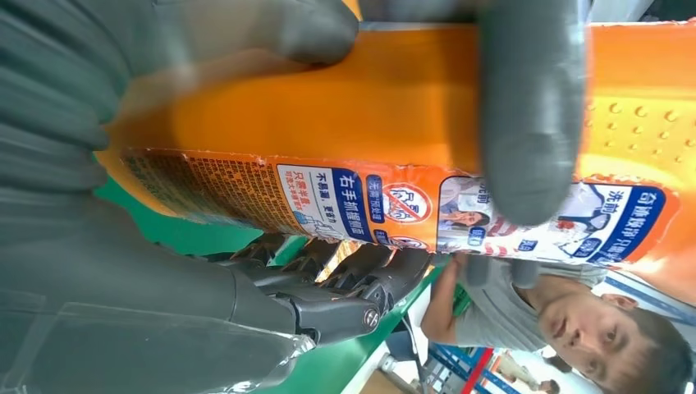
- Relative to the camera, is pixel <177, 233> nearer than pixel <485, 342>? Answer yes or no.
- Yes.
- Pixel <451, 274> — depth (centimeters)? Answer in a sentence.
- It's roughly 90.6 cm from the lens.
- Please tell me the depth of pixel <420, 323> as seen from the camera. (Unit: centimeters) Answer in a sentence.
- I'd say 96.2 cm.
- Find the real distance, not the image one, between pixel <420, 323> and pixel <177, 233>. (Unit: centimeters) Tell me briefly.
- ~82.1 cm
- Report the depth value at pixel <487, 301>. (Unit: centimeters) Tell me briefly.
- Estimated at 85.8 cm.
